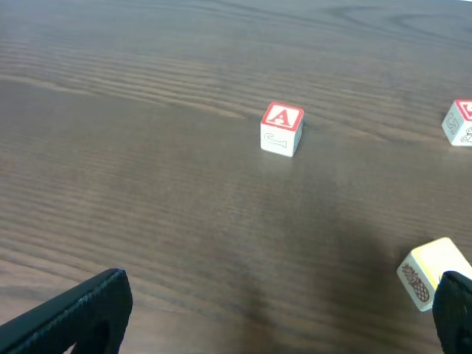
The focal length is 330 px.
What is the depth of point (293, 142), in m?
0.274
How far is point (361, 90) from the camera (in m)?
0.354
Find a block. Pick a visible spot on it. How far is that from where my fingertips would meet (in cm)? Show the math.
Where the fingertips would meet: at (276, 288), depth ≈ 9.5 cm
Block: at (435, 258), depth ≈ 19.9 cm
Ahead = object depth - fingertip depth = 19.9 - 9.5 = 10.4 cm
Right of the fingertips ≈ 9.5 cm
Down from the fingertips ≈ 1.9 cm
Distance = √(ahead² + right² + down²) = √(10.4² + 9.5² + 1.9²) = 14.2 cm
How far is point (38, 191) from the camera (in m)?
0.256
